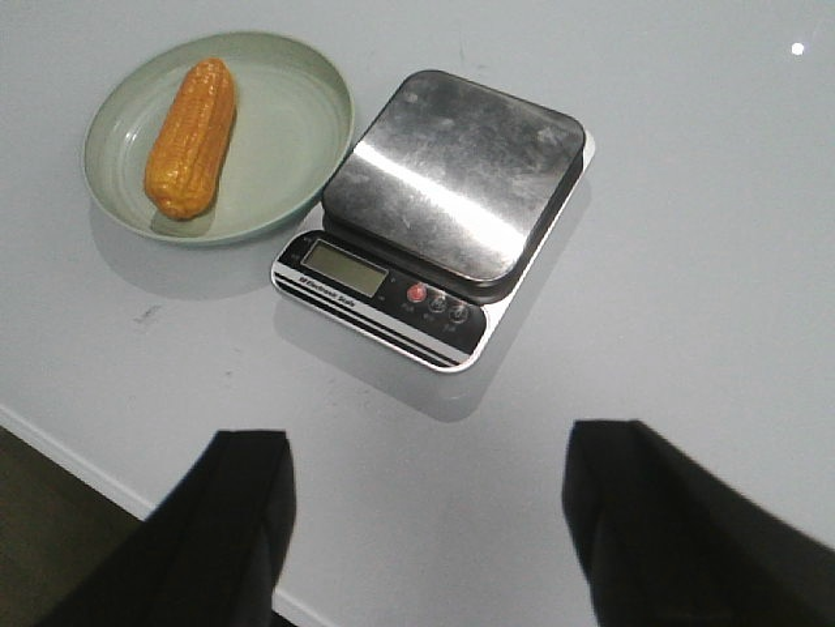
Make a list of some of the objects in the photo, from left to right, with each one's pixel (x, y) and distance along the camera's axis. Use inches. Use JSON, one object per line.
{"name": "orange corn cob", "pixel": [185, 160], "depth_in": 17.1}
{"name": "light green plate", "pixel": [294, 127], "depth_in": 19.1}
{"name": "digital kitchen scale", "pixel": [425, 234], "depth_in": 15.4}

